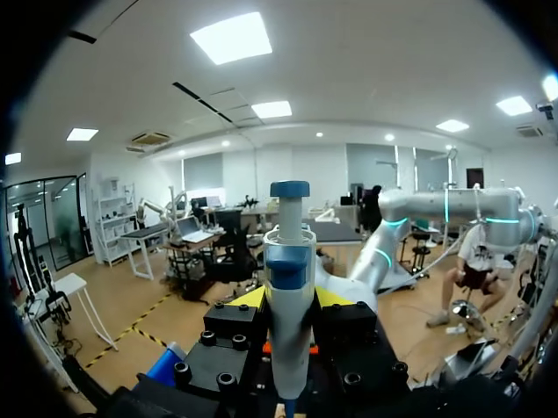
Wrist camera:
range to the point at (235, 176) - 18 ft
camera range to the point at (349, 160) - 16 ft
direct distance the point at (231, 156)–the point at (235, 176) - 2 ft
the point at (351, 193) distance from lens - 16 ft
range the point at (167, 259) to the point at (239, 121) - 10 ft
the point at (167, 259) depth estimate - 10 ft
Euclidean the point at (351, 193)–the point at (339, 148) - 4 ft
